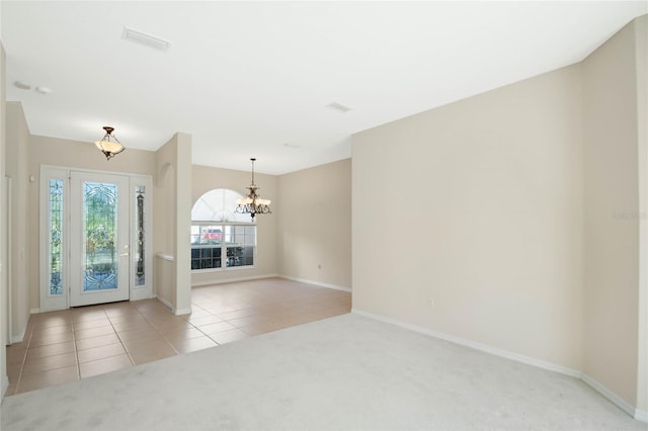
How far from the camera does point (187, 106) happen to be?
4113 mm

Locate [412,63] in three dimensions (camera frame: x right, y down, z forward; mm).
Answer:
(836, -1438, 3047)

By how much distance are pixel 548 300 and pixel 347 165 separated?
4894 mm

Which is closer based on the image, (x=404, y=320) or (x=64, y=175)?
(x=404, y=320)

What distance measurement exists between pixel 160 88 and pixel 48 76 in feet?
3.40

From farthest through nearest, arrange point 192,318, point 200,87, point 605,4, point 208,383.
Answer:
point 192,318 → point 200,87 → point 208,383 → point 605,4

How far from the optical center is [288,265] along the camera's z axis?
899cm

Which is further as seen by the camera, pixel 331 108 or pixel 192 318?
pixel 192 318

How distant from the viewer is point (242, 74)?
3250 mm

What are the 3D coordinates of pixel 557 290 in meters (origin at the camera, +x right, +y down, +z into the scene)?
(2.25, 0.73, 3.12)

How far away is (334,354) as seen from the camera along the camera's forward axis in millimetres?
3561

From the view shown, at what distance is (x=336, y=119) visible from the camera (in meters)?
4.62

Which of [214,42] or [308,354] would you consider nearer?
[214,42]

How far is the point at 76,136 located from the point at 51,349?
3.52 m

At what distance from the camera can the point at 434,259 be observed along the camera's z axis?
4121mm

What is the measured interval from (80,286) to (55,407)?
3.87 meters

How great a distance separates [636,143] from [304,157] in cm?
550

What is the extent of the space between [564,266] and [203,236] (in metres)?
7.37

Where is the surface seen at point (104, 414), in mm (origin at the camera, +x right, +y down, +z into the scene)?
(-1657, 1504, 2441)

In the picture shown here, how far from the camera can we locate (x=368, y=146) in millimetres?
5070

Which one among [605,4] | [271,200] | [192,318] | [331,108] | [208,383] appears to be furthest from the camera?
[271,200]

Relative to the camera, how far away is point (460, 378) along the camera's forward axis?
9.82 ft

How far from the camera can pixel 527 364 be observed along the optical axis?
3260 mm
